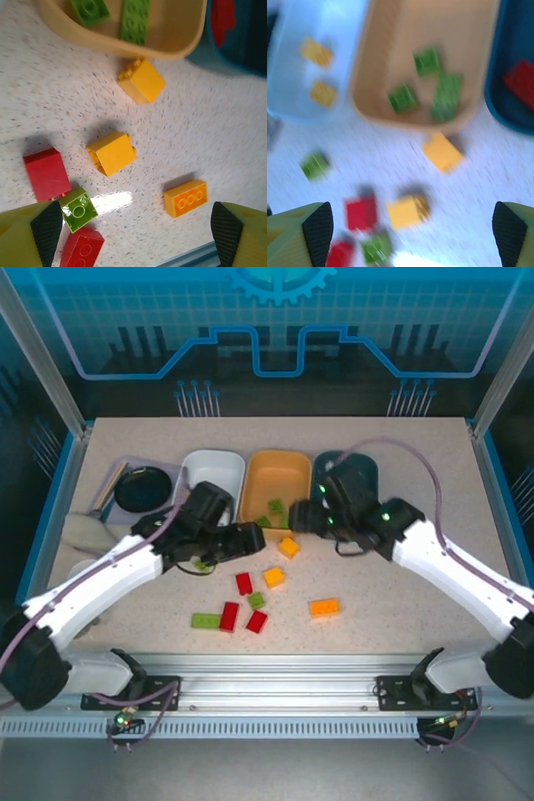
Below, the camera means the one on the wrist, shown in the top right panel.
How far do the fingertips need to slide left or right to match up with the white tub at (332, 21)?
14.2 centimeters to the left.
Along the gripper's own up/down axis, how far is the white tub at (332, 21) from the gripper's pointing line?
6.4 centimeters up.
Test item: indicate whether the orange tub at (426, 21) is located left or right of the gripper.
Right.
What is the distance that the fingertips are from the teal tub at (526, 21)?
28.7 centimeters.
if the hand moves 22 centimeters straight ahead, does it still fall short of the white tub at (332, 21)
Yes.
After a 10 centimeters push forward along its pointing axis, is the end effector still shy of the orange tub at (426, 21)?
Yes.
